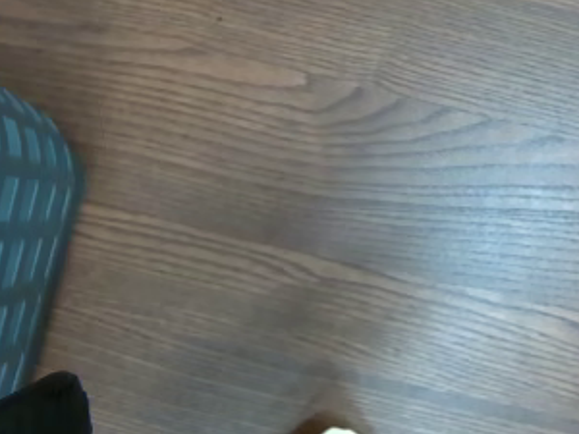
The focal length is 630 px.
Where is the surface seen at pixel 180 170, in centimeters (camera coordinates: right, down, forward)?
(-7.2, -3.2, 45.3)

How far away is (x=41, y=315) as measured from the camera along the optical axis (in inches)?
17.03

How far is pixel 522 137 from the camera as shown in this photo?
420mm

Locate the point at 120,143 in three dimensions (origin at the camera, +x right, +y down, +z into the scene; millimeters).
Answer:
(-113, -51, 459)

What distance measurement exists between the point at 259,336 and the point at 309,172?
0.117 metres

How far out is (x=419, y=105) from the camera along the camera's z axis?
431mm

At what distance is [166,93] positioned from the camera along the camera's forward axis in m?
0.456

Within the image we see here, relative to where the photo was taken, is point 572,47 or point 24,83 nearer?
point 572,47

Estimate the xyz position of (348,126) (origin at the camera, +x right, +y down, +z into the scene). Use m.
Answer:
(0.042, -0.064, 0.437)

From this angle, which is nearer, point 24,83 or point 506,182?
point 506,182

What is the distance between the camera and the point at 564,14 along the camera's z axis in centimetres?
41.7

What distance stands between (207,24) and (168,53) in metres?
0.034

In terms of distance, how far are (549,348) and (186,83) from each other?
1.025 ft

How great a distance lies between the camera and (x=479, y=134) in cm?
42.4

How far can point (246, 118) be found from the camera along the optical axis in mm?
447

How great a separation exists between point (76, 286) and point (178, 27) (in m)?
0.191

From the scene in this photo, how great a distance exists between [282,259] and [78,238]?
0.140m

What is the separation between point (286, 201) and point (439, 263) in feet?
0.373

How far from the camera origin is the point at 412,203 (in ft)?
1.407

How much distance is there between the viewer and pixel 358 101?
437 mm
